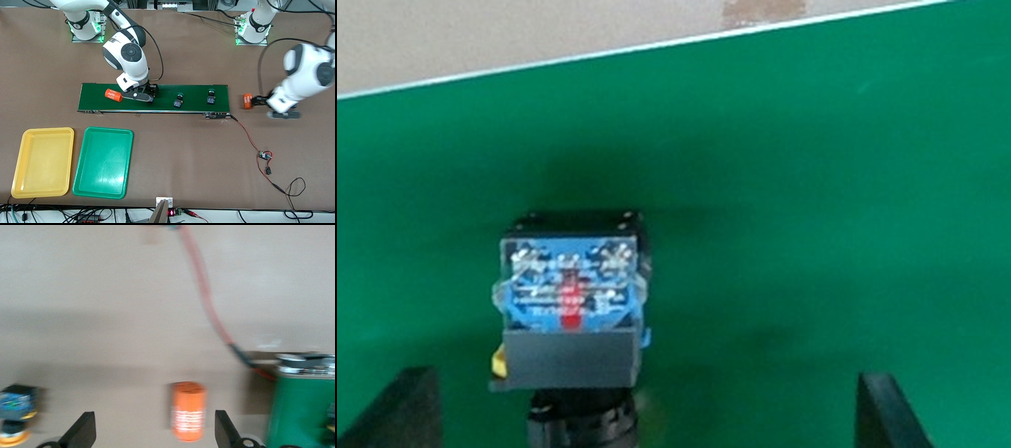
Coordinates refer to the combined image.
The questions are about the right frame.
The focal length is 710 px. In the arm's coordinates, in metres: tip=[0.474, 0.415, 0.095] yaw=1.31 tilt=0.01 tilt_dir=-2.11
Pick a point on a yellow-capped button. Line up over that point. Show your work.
Yellow-capped button: at (572, 332)
Spot straight below the gripper: (662, 339)
Gap right in the picture ≈ -0.016 m
Gap up in the picture ≈ 0.020 m
Picture right, in the arm's axes = (cos(yaw), sin(yaw)) = (cos(1.31), sin(1.31)) = (0.258, 0.966)
Picture up, in the arm's axes = (-sin(yaw), cos(yaw)) = (-0.966, 0.258)
Move = gap right × picture right + gap up × picture up = -0.016 × (0.258, 0.966) + 0.020 × (-0.966, 0.258) = (-0.023, -0.010) m
Target = tip + move = (0.474, 0.415) + (-0.023, -0.010) = (0.451, 0.405) m
Length of the move = √((-0.023)² + (-0.010)²) = 0.025 m
Lined up before the move (within 0.02 m)? 0.025 ≥ 0.02, so no
